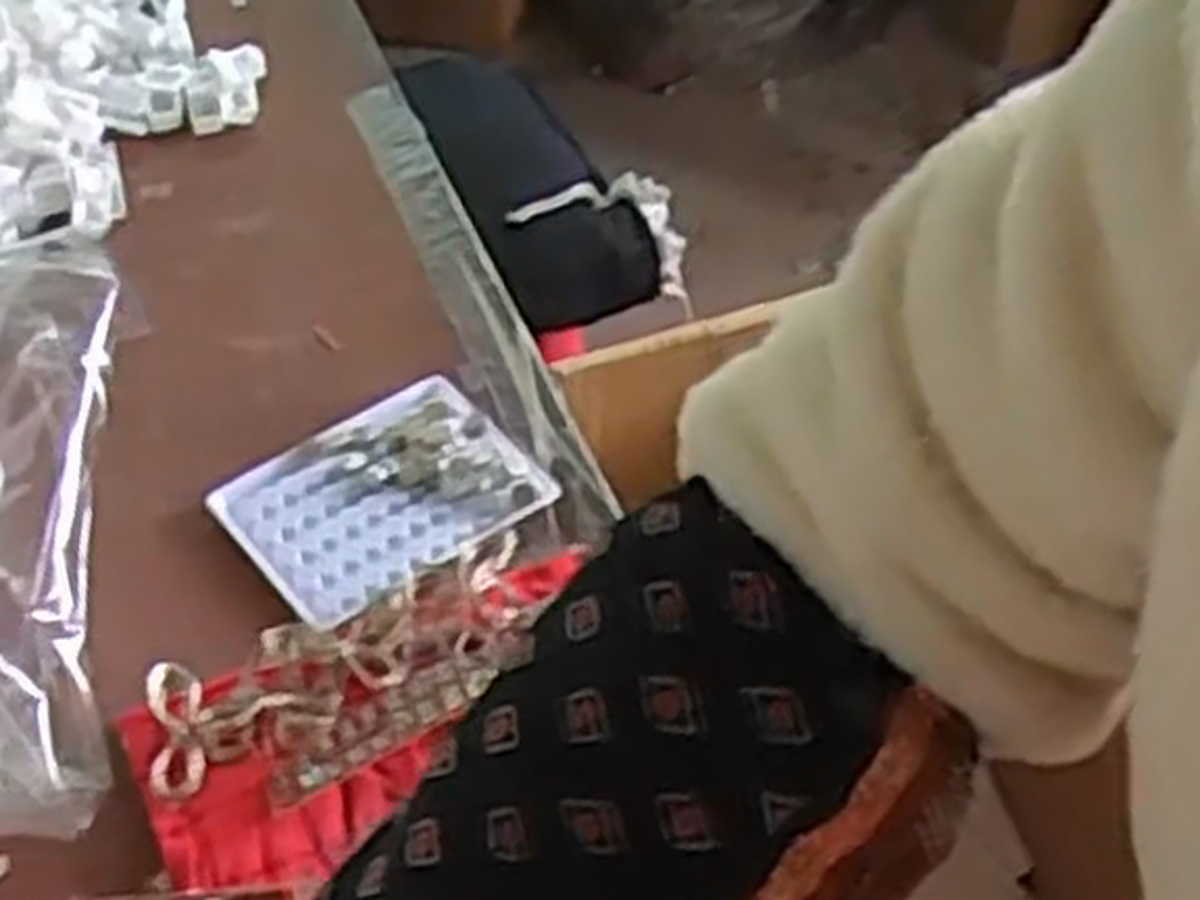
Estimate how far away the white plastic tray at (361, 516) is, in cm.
70.9
